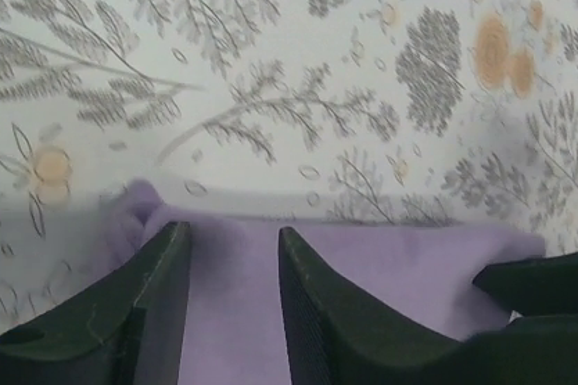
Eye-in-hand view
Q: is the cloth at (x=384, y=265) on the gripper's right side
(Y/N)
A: Y
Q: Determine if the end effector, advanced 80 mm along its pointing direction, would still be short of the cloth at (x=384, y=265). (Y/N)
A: N
